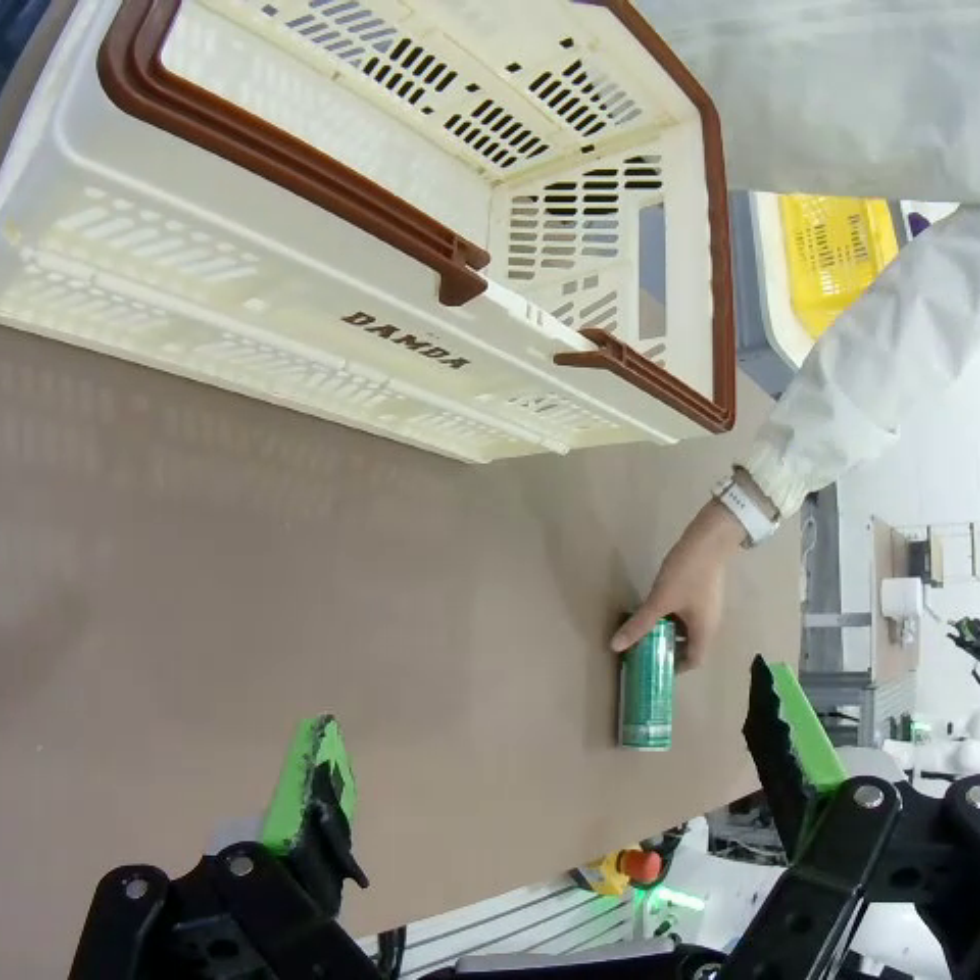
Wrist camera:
The length of the green can is about 11.1 centimetres.
A gripper closing on the green can needs an opening of about 5.2 centimetres.
distance from the basket at (388, 219) to the green can at (646, 695) is roughly 54.0 centimetres
Looking at the green can and the basket at (388, 219), the one further back is the green can.
